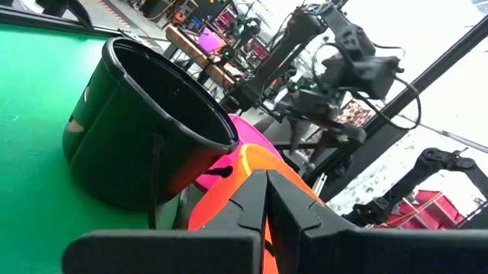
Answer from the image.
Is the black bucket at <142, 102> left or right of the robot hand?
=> left
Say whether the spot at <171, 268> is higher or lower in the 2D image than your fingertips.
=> lower
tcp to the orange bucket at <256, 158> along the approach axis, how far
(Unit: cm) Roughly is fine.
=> approximately 21 cm
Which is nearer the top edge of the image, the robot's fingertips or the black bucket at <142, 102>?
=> the black bucket at <142, 102>
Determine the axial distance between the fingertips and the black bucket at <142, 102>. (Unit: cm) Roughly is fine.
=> approximately 11 cm
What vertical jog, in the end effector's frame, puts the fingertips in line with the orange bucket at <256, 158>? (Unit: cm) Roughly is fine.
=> down: 9 cm
